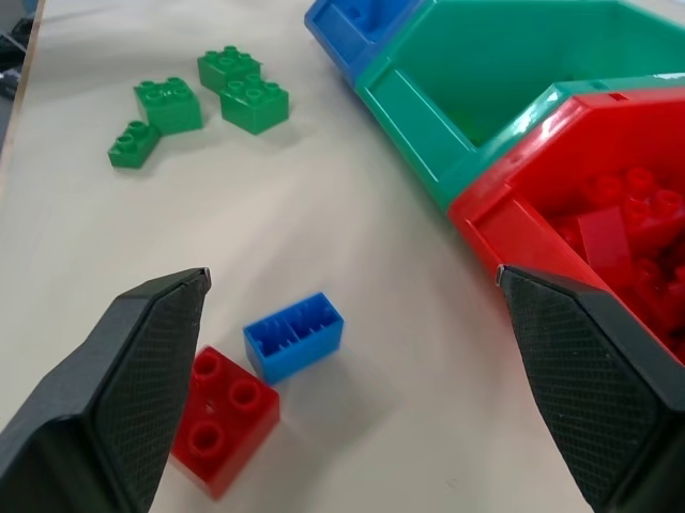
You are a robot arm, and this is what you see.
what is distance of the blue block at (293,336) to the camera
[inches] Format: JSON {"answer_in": 5.7}
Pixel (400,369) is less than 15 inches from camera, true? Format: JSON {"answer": true}
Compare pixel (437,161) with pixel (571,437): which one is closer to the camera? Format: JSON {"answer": "pixel (571,437)"}
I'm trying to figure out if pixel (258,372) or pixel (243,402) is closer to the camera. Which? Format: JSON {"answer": "pixel (243,402)"}
